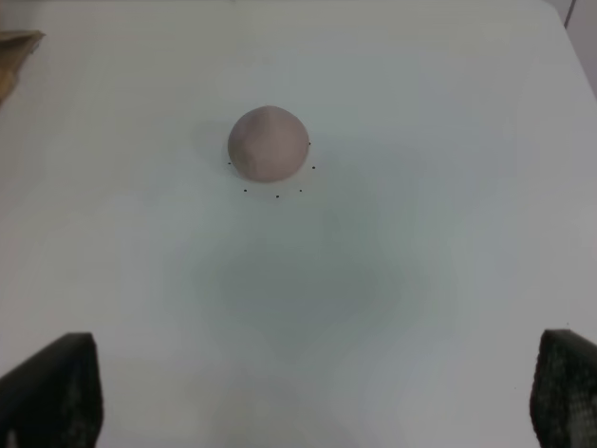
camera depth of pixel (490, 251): 18in
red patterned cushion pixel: no red patterned cushion in this image
